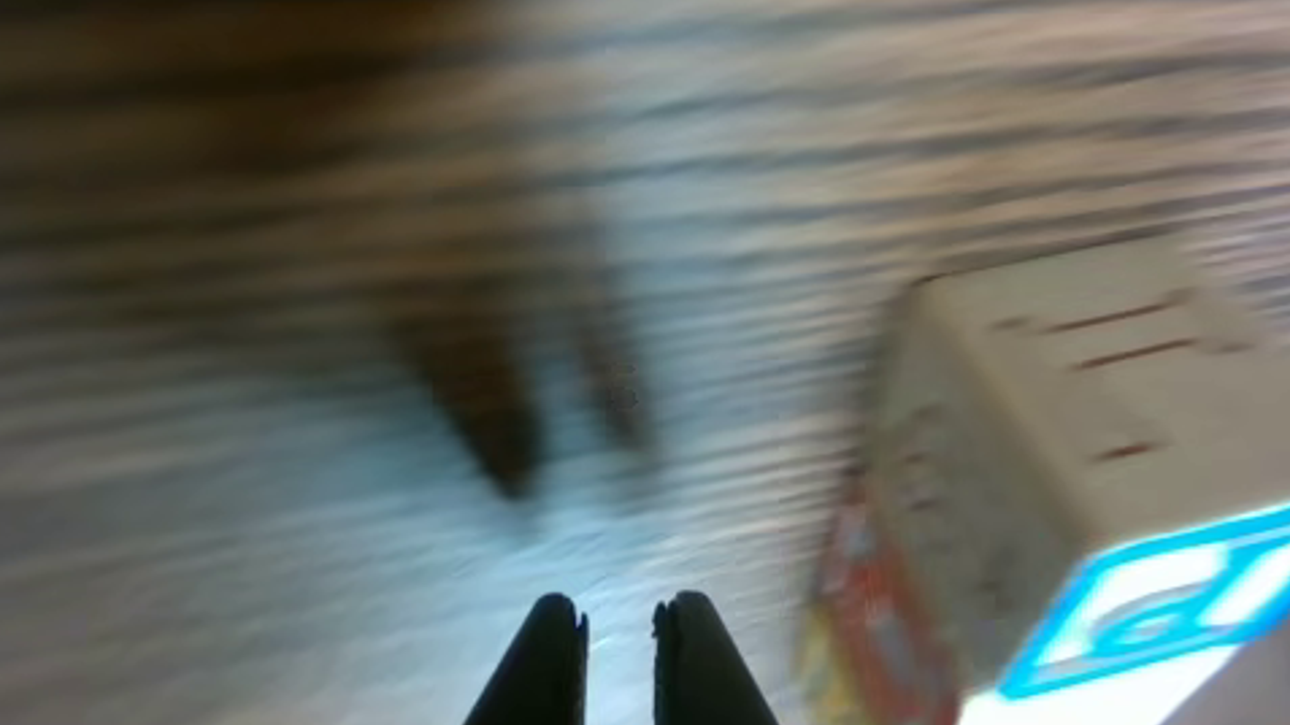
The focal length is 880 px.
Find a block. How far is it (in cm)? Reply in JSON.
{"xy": [1126, 480], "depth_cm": 6.8}
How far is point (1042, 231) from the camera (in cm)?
8.3
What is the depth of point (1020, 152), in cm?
7.5
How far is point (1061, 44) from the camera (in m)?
0.068
